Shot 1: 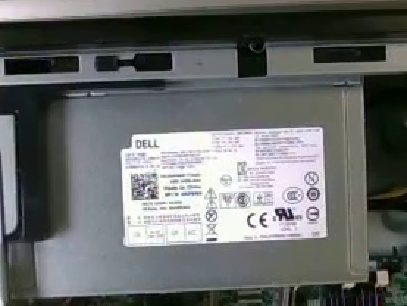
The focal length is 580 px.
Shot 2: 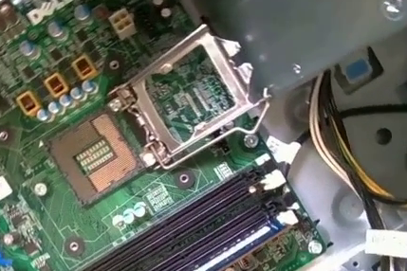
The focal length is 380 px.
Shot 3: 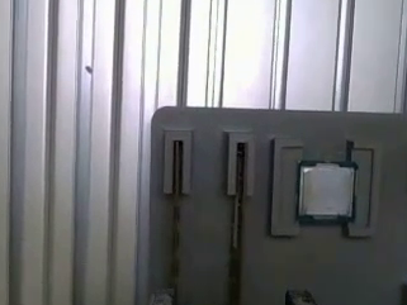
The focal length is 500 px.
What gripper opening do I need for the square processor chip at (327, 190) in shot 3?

Roughly 3.4 cm.

